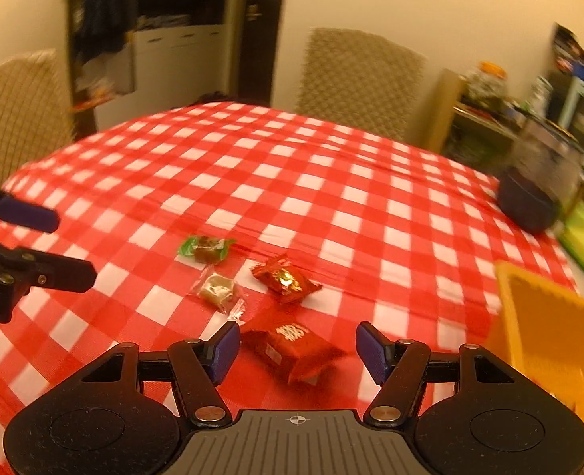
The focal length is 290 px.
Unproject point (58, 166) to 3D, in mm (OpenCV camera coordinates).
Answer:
(-341, -110, 330)

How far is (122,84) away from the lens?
1745mm

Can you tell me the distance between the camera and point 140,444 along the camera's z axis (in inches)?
1.62

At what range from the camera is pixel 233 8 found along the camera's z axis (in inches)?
90.19

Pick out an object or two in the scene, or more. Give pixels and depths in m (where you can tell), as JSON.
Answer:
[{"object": "shiny red foil sweet", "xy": [286, 279], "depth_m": 0.209}, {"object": "clear-wrapped pale nougat", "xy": [218, 289]}, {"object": "green-wrapped brown sweet", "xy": [206, 248], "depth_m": 0.228}]

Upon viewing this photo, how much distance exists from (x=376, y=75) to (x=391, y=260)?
91.3 centimetres

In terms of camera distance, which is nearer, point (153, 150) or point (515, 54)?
point (153, 150)

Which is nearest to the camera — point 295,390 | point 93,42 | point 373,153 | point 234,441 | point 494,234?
point 234,441

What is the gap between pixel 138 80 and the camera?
5.938 ft

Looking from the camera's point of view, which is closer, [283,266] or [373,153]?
[283,266]

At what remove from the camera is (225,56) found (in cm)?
261.7

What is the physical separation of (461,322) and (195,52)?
2852mm

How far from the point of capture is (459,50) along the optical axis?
88.8 centimetres

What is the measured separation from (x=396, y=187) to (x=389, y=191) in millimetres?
18

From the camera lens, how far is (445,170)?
1.469 ft

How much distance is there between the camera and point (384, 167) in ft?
1.317

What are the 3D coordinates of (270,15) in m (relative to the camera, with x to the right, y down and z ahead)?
(-0.218, -2.194, 2.352)

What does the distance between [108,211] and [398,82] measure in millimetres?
1001
